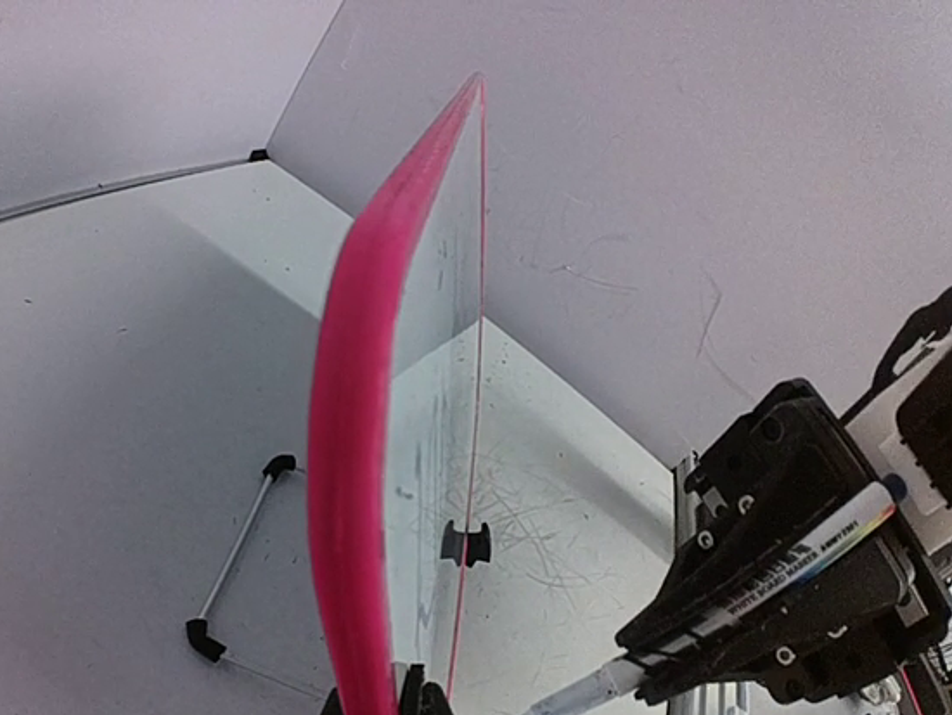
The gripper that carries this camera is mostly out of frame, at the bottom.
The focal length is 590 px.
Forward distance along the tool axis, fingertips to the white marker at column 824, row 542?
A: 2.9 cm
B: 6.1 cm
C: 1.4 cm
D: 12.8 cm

A

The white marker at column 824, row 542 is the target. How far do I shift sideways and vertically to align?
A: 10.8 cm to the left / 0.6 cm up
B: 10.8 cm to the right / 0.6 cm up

B

